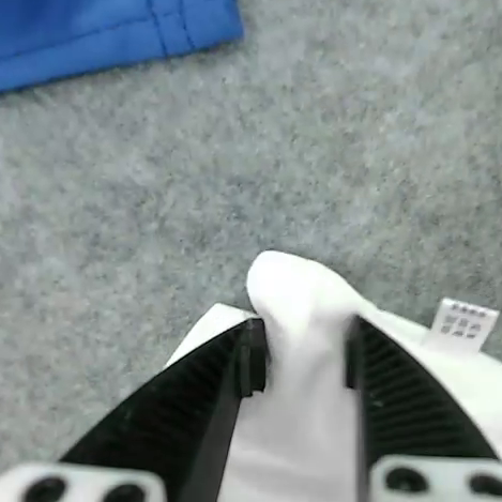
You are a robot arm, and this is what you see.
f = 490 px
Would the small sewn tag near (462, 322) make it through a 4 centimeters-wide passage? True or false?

True.

